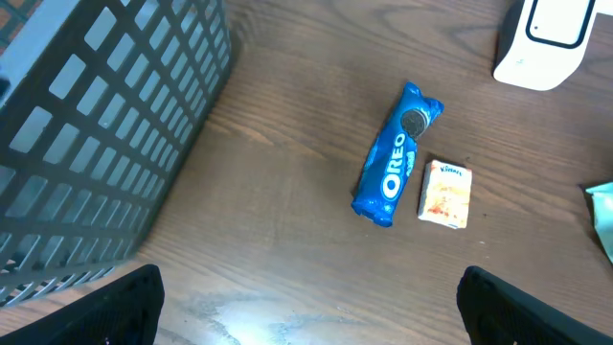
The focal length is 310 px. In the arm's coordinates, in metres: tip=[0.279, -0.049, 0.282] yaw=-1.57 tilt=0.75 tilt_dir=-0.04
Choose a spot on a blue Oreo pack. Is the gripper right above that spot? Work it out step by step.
Blue Oreo pack: at (388, 166)
Where the gripper would land: (299, 270)
Error right in the image ≈ 0.108 m
Error up in the image ≈ 0.125 m
Image right, in the arm's axes = (cos(yaw), sin(yaw)) = (cos(-1.57), sin(-1.57)) = (0.001, -1.000)
Image up, in the arm's axes = (-sin(yaw), cos(yaw)) = (1.000, 0.001)
Move = error right × image right + error up × image up = 0.108 × (0.001, -1.000) + 0.125 × (1.000, 0.001) = (0.125, -0.108) m
New position = tip + move = (0.279, -0.049) + (0.125, -0.108) = (0.404, -0.157) m
Distance to move = √(0.125² + (-0.108)²) = 0.165 m
Lined up (within 0.02 m)? 0.165 ≥ 0.02, so no
